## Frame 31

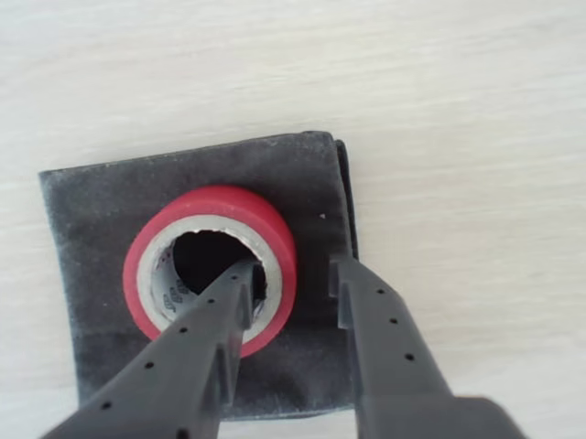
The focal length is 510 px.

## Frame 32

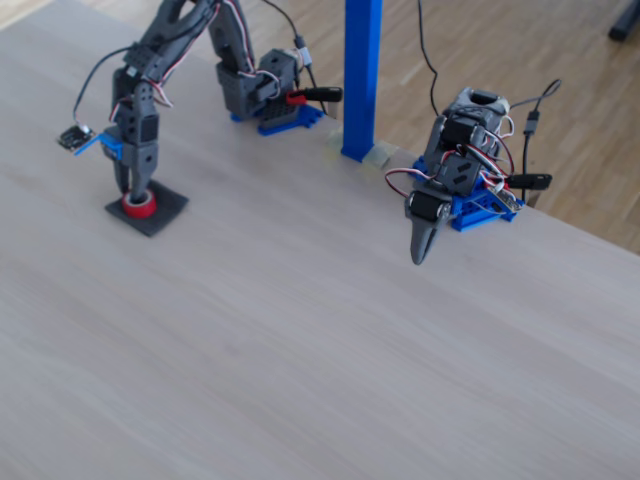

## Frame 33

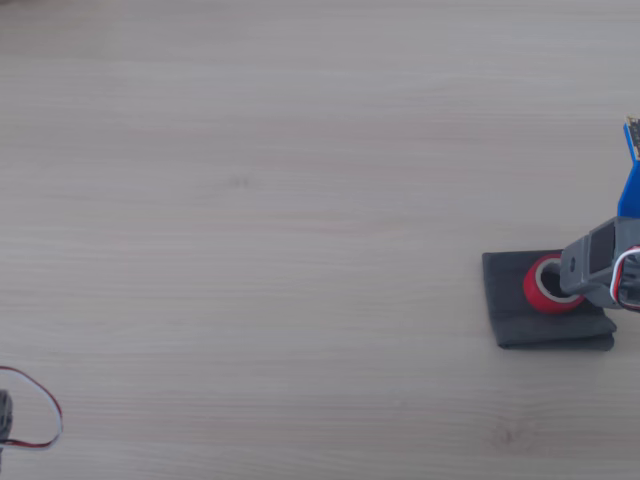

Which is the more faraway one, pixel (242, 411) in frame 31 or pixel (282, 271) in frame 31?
pixel (242, 411) in frame 31

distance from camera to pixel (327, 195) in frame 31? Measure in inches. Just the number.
6.3

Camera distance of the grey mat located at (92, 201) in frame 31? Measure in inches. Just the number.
6.4

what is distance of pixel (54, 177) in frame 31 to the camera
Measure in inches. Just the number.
6.4

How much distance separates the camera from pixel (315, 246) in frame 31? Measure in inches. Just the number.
6.4

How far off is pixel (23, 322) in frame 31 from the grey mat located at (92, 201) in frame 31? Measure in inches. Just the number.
3.0

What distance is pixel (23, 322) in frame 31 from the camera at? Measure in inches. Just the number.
7.0

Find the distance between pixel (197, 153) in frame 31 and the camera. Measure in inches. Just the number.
6.2

